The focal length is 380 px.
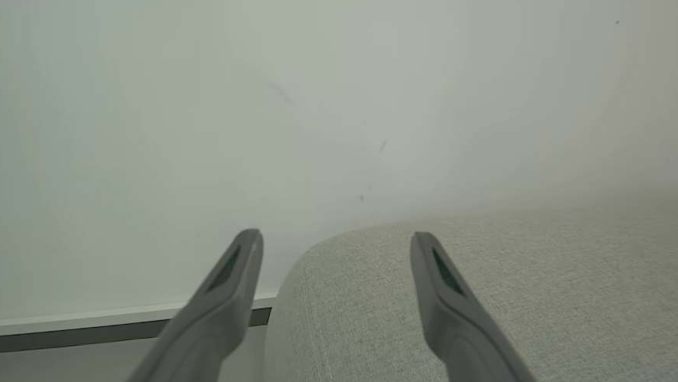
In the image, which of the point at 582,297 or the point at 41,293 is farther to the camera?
the point at 41,293

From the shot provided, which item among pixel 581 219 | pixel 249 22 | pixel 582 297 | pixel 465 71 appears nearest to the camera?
pixel 582 297

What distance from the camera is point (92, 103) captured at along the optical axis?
495mm

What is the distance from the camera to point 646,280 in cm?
29.2

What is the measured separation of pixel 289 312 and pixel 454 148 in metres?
0.42

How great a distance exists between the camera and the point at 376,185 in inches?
25.00

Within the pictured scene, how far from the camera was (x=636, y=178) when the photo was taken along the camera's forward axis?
2.426 feet

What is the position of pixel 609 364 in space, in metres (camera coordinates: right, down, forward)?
(0.166, 0.106, 0.221)

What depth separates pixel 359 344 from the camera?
0.848 feet

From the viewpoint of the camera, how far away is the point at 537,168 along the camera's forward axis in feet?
2.24

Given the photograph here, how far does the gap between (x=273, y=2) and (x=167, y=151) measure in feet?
0.81

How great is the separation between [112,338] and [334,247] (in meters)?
0.52

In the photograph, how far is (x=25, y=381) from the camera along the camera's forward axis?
1.836ft

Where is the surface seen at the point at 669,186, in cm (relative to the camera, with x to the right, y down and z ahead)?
(68.7, -1.0, 76.8)

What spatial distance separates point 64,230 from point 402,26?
573mm

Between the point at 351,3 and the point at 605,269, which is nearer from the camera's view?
the point at 605,269

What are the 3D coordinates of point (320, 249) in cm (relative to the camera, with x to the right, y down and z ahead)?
(-2.0, 5.9, 38.4)

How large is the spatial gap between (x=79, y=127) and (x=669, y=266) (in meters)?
0.67

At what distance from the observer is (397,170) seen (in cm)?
62.9

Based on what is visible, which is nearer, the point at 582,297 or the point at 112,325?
the point at 582,297

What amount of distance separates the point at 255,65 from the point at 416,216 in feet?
1.19

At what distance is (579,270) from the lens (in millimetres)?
304

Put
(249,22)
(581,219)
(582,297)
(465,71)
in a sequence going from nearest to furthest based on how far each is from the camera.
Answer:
(582,297), (581,219), (249,22), (465,71)
